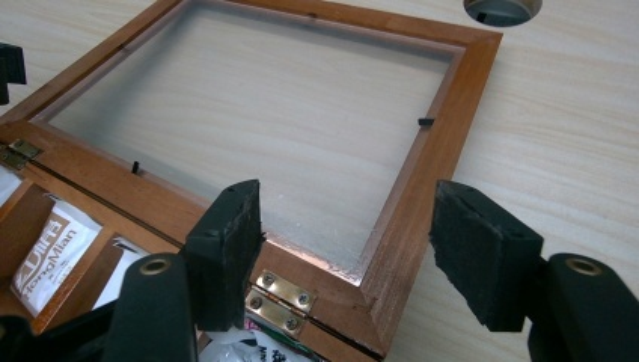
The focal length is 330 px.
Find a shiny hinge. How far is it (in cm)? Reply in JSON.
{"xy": [278, 302], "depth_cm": 12.1}
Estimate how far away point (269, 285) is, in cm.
12.5
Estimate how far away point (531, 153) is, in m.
0.181
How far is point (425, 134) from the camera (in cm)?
16.3
